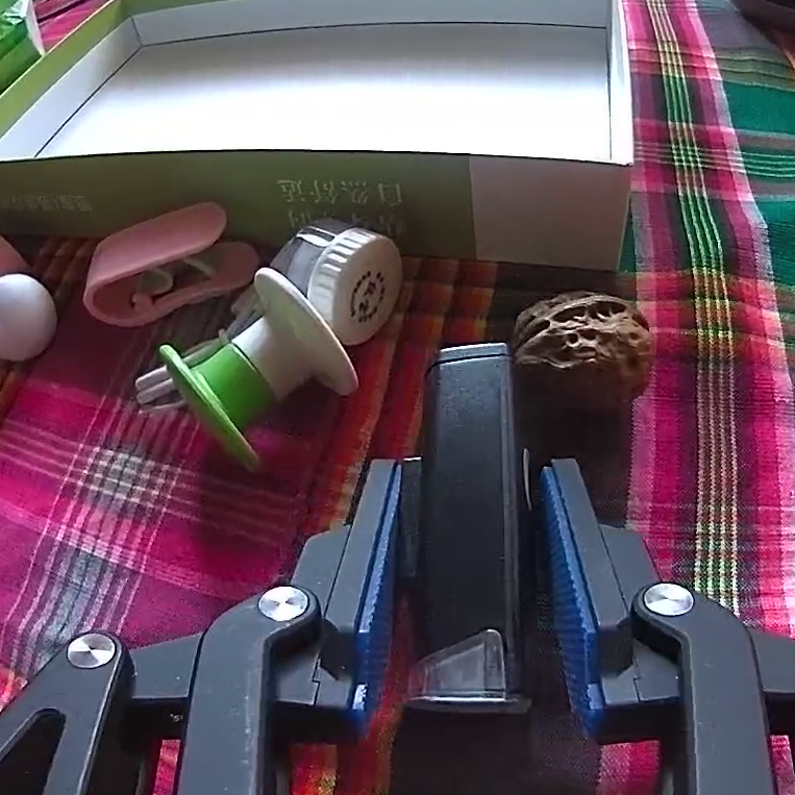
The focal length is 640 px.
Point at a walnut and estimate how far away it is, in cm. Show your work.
Pixel: (577, 346)
Edges: (510, 343), (651, 357)
Apparent size = sqrt((651 - 510)^2 + (357 - 343)^2) = 142 px
Real size ≈ 3.0 cm
Depth = focal length * real size / apparent size = 640 * 3.0 / 142 = 13.5 cm
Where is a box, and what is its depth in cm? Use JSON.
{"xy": [445, 101], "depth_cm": 22.1}
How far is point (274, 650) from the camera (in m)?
0.069
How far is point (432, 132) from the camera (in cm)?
21.0
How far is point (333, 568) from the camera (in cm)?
8.7
